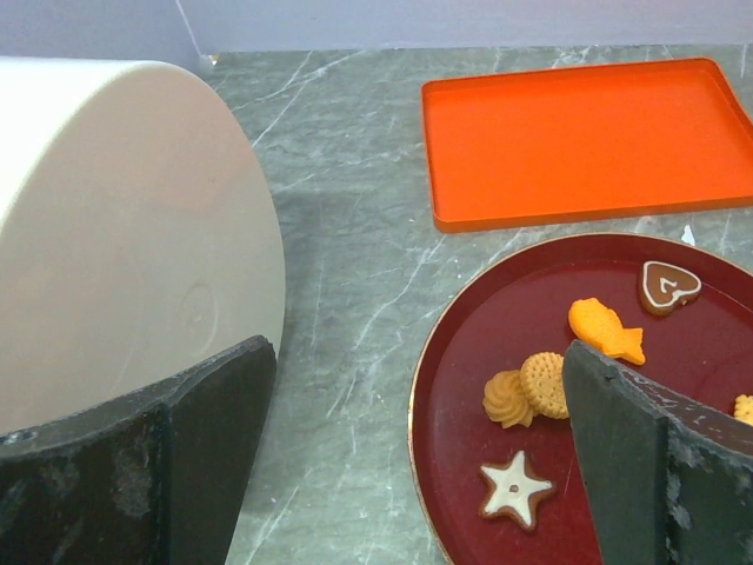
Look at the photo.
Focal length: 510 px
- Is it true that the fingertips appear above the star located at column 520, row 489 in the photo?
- yes
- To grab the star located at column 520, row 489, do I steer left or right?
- right
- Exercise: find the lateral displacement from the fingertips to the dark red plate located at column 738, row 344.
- right: 229 mm
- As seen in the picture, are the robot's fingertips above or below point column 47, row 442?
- above
